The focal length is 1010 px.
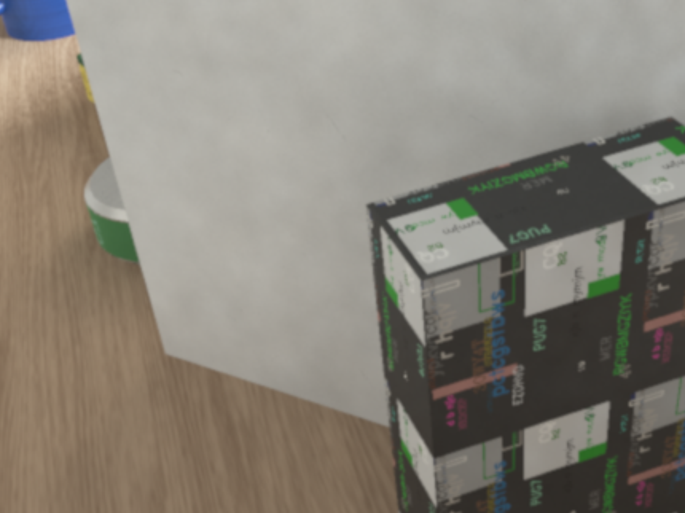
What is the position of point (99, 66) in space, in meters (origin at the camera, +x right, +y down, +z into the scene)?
(-0.093, -0.073, 0.386)

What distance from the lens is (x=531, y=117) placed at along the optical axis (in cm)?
30.5

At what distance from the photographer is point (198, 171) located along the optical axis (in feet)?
1.284

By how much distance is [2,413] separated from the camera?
1.485 feet

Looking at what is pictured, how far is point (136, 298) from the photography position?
0.513 meters

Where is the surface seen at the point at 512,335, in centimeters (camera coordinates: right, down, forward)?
(4.2, 2.0, 25.3)

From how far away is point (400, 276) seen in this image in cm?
25.0

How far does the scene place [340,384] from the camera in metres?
0.422

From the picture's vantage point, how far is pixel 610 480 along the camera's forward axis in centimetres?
29.9

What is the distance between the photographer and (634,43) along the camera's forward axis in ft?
0.909

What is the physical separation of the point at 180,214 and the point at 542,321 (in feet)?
0.649
